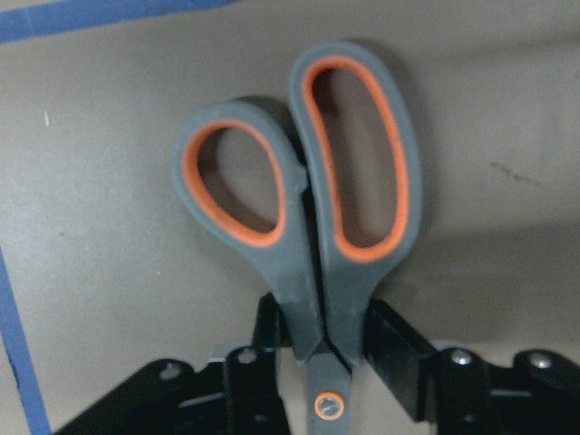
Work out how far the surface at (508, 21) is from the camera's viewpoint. 13.5cm.
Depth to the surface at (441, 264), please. Maybe 15.2cm.
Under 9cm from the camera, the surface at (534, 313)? nope
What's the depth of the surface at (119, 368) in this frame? I'd estimate 17.3cm.
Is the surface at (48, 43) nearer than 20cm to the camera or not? yep
